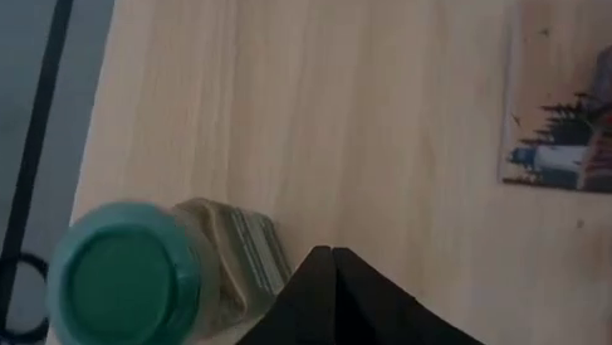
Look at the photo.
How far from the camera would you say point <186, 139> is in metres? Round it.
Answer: About 0.22 metres
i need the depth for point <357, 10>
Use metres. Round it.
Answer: About 0.22 metres
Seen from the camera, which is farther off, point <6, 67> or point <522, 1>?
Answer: Point <6, 67>
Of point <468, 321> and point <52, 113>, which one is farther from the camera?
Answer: Point <52, 113>
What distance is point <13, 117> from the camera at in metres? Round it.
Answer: About 1.38 metres
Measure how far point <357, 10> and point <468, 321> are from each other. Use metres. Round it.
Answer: About 0.24 metres
